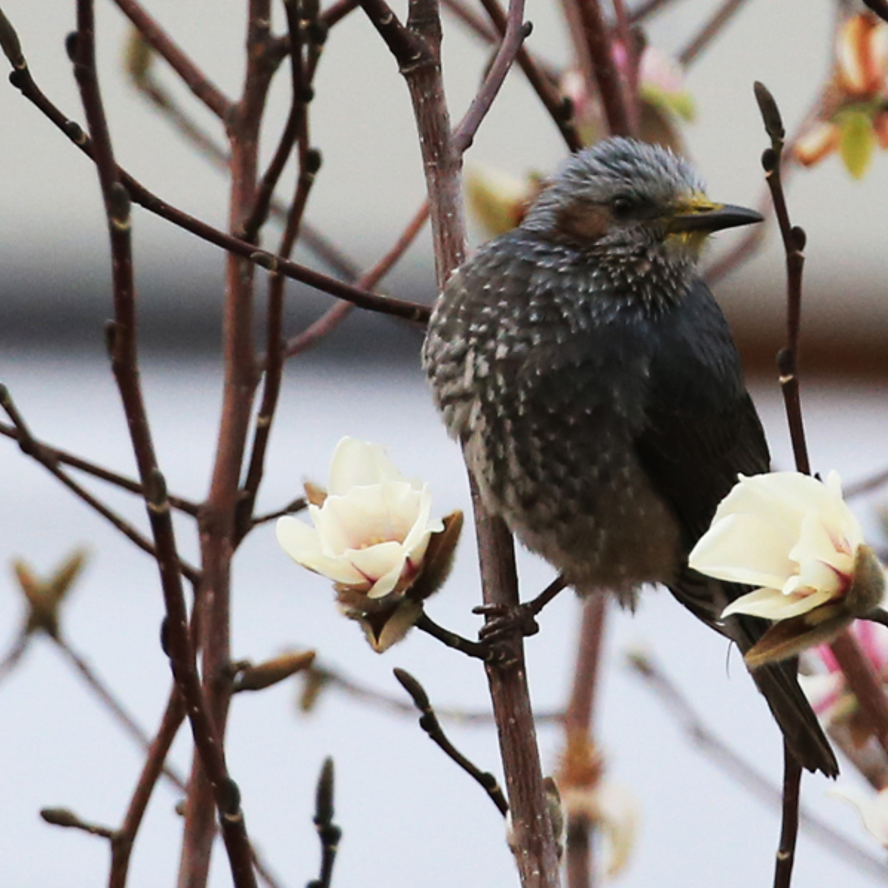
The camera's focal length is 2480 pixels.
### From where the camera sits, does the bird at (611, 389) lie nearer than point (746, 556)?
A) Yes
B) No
B

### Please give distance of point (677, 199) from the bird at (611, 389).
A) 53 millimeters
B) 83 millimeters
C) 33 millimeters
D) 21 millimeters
B

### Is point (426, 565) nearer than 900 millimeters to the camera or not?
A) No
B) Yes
B

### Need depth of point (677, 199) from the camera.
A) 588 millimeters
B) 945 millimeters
B

